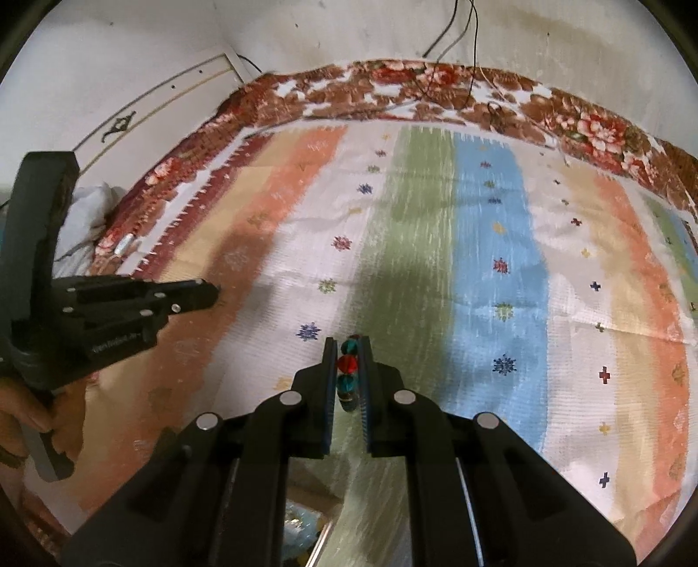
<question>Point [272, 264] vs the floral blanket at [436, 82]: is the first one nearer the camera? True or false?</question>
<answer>True.</answer>
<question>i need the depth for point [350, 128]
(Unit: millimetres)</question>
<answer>514</answer>
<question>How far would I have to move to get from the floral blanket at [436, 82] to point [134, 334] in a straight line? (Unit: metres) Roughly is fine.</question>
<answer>0.90</answer>
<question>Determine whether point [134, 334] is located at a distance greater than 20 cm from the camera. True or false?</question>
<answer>False.</answer>
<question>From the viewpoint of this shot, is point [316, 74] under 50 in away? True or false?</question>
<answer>True.</answer>
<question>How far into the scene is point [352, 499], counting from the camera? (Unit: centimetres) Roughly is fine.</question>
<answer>17</answer>
